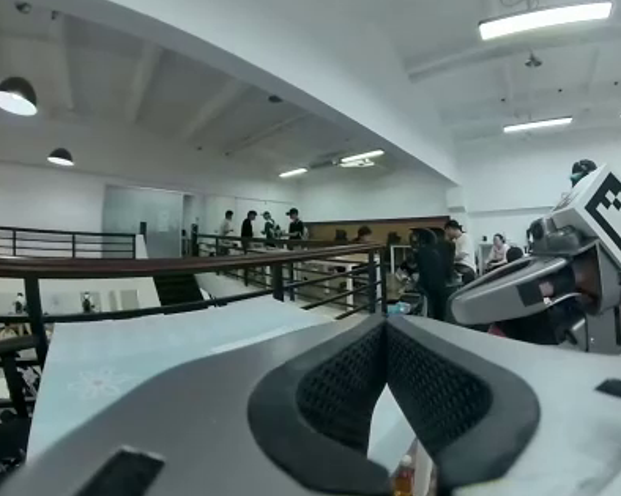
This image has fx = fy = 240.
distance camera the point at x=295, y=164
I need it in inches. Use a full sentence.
The range from the camera to the point at x=295, y=164 is 265 in.

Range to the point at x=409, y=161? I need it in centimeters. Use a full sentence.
The distance from the camera to the point at x=409, y=161 is 317 cm.

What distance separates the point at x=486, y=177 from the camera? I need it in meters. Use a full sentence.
The z-distance from the camera to the point at x=486, y=177 is 4.23 m.

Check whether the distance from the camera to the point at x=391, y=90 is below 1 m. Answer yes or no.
no

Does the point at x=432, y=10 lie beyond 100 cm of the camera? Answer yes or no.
yes

